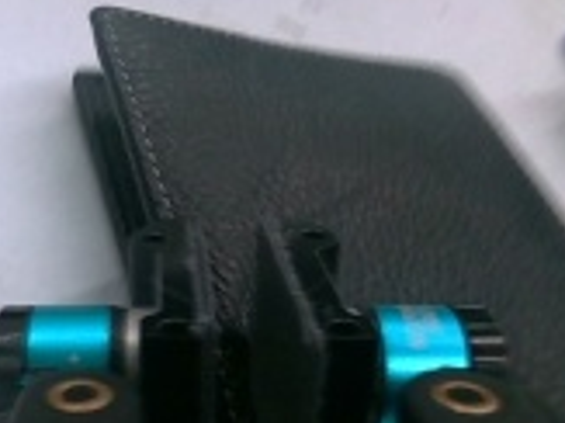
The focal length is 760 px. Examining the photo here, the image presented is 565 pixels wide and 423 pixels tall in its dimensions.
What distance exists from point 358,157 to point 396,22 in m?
0.074

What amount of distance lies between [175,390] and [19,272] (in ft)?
0.195

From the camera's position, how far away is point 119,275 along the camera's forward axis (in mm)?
133

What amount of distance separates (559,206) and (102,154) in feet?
0.388

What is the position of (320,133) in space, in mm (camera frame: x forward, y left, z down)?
(166, -7, -16)

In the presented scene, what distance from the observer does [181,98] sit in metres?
0.151

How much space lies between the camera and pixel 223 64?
16.9 cm

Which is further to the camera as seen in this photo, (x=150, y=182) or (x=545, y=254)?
(x=545, y=254)

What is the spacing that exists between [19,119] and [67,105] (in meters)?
0.012

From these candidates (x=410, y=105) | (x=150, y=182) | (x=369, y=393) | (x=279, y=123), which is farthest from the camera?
(x=410, y=105)

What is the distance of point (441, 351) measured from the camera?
8.5 centimetres

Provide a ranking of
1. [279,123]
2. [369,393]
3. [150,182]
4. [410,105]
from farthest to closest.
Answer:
[410,105]
[279,123]
[150,182]
[369,393]

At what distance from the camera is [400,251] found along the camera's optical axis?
145 millimetres

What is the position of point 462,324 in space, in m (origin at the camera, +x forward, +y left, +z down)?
(0.088, -0.020, 0.013)

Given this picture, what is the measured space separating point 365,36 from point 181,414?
15.6 centimetres

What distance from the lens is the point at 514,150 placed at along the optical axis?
193mm

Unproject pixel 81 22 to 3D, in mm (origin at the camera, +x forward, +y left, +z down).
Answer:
(173, 47, -44)

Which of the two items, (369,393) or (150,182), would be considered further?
(150,182)

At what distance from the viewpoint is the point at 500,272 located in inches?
6.12

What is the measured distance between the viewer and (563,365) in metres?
0.141

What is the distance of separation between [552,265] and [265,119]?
0.067 meters

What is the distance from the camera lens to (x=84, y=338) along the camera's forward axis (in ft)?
0.258
